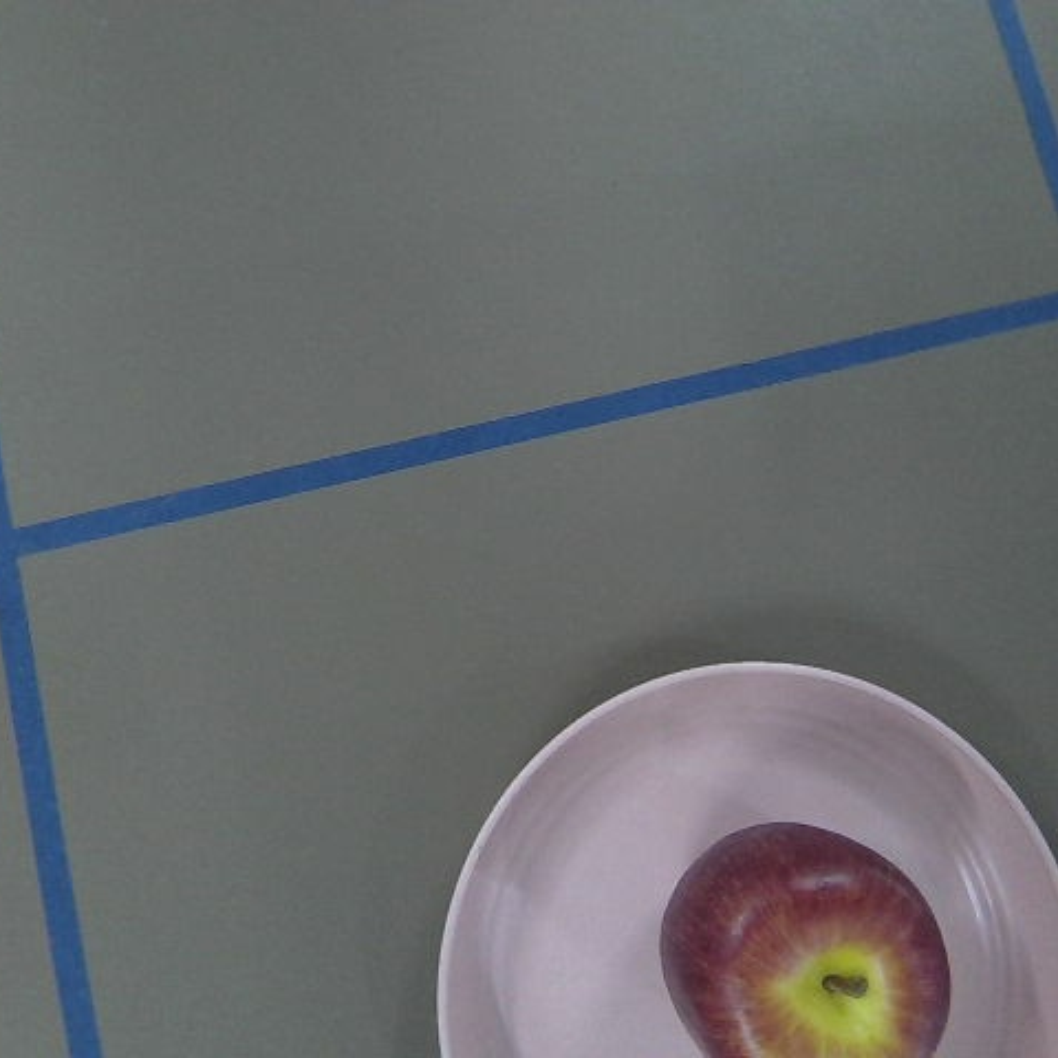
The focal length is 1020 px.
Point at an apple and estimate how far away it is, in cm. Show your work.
Position in the image: (803, 948)
Opposite edges: (660, 940), (942, 940)
Size in pixels = 942 − 660 = 282 px
Physical size ≈ 7.8 cm
Distance from the camera = focal length × physical size / size in pixels = 1020 × 7.8 / 282 = 28.2 cm
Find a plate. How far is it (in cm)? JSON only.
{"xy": [699, 754], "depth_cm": 34.7}
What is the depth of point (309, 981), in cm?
33.8
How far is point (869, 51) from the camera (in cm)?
39.1
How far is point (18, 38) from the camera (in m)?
0.383
